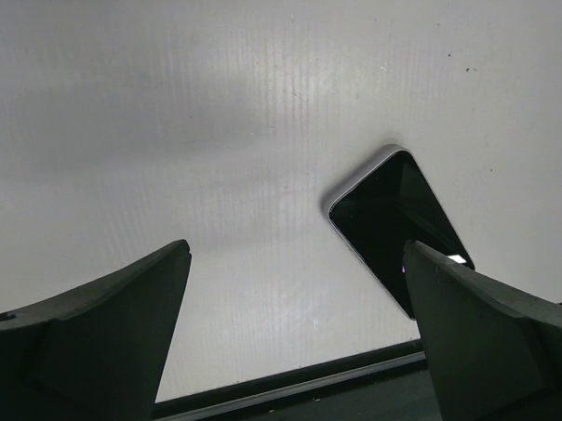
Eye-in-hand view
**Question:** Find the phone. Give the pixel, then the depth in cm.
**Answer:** (395, 222), 25.8 centimetres

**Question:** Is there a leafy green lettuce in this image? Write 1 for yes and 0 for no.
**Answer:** 0

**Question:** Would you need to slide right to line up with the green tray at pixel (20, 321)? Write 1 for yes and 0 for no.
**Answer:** No green tray in view, so I can't say.

